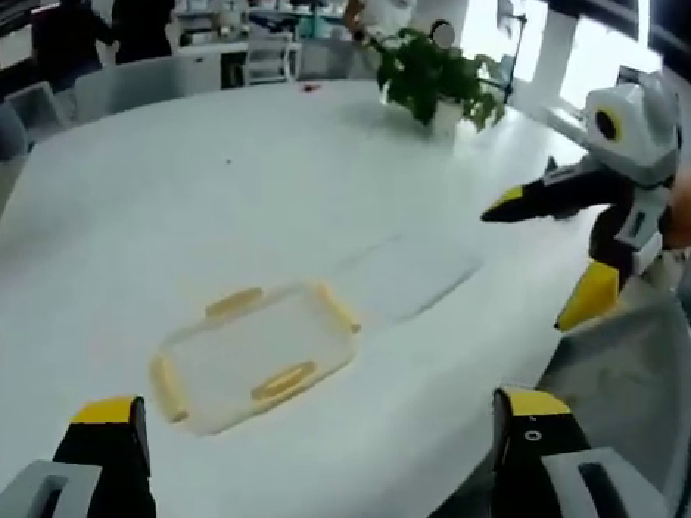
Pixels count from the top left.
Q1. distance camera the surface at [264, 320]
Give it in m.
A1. about 0.309 meters

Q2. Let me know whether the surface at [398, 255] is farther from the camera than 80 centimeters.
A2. no

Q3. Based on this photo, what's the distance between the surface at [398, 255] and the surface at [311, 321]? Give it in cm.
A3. about 15.8 centimeters

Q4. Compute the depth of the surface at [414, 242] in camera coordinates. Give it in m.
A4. about 0.439 meters

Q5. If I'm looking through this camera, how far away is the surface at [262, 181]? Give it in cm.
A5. about 50.4 centimeters

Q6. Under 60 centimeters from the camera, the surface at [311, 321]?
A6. yes

